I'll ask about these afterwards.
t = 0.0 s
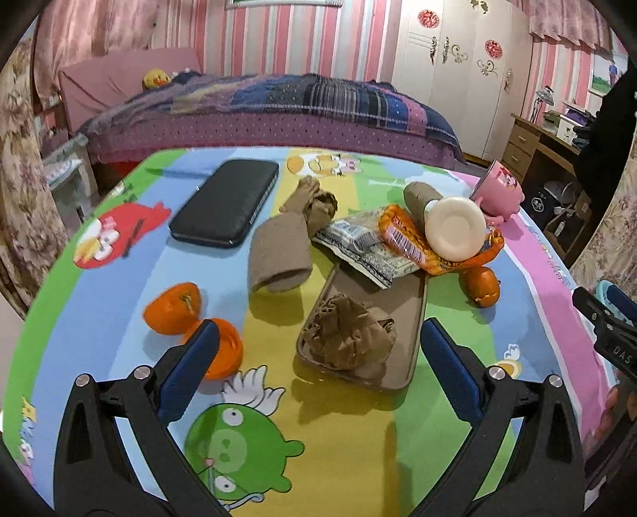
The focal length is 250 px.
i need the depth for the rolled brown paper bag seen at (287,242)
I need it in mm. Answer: 174 millimetres
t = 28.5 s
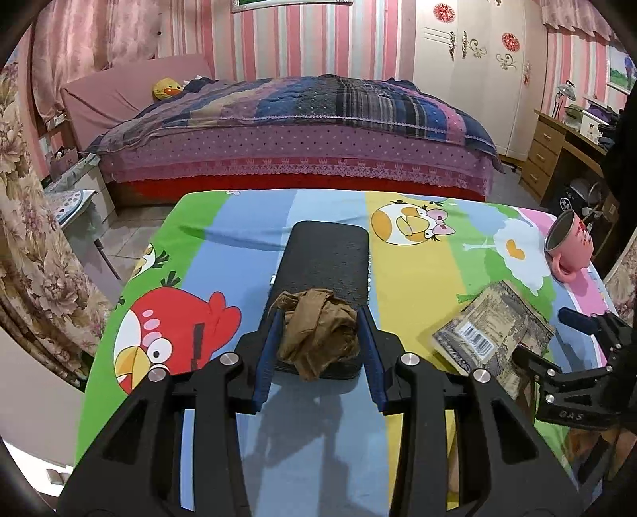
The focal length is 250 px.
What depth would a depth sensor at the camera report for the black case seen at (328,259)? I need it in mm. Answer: 223 millimetres
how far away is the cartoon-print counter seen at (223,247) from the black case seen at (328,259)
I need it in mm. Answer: 118 millimetres
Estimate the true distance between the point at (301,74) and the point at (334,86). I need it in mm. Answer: 1620 millimetres
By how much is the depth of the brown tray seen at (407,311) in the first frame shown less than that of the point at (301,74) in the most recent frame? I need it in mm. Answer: 2051 millimetres
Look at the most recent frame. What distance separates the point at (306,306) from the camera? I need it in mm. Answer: 116 millimetres
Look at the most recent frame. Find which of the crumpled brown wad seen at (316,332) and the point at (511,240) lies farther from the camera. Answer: The point at (511,240)
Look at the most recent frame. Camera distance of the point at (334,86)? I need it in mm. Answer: 1081 millimetres
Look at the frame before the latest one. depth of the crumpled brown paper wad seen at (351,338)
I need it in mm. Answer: 118 millimetres
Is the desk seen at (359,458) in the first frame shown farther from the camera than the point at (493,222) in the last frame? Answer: No
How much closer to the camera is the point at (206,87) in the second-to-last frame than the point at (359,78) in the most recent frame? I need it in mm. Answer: 1085 millimetres
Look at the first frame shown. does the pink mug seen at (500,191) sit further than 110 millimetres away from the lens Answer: Yes
